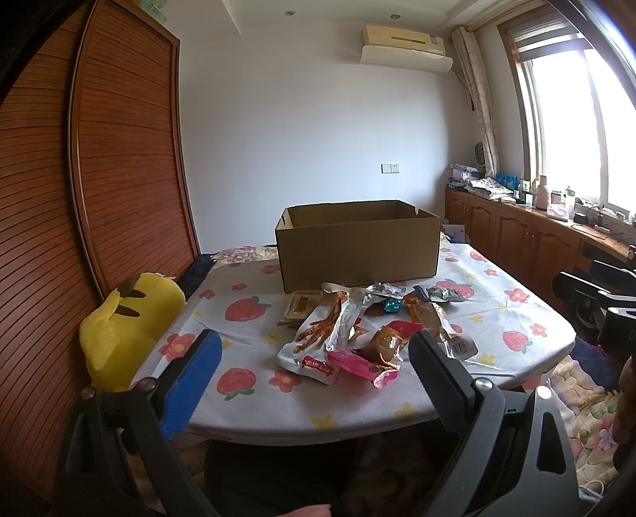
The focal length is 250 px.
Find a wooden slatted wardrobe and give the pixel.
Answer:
(80, 199)

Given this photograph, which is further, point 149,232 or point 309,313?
point 149,232

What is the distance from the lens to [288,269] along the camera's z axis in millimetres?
424

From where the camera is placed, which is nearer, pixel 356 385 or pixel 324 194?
pixel 356 385

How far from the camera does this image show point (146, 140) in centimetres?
72.4

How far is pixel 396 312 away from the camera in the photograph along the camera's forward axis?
35.5cm

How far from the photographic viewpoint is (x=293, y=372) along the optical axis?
0.258 m

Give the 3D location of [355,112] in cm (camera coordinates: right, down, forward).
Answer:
(33.0, -129.3, 179.5)

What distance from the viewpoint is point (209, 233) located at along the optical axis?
2.162 metres

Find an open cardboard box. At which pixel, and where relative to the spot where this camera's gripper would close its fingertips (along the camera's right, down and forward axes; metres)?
[358, 247], offset (0.072, -0.063, 0.284)

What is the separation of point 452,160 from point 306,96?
1479 millimetres

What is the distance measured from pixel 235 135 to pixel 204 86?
62.2cm

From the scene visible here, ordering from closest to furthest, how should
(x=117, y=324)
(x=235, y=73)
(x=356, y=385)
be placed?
(x=356, y=385), (x=117, y=324), (x=235, y=73)

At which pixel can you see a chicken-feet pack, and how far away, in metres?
[322, 330], 0.298 metres

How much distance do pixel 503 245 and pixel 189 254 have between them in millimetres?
1991

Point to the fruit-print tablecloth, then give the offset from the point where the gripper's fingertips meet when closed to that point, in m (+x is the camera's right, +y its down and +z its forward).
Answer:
[247,306], offset (-0.120, 0.040, 0.277)

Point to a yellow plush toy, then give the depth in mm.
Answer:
[123,322], 465 mm

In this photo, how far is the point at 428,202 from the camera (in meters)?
2.116

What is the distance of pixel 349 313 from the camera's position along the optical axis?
1.077 feet

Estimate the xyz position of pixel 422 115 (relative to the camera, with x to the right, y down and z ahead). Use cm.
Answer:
(97.5, -135.5, 179.4)

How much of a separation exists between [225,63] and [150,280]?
211.8 centimetres

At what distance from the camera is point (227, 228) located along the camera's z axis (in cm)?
215.1
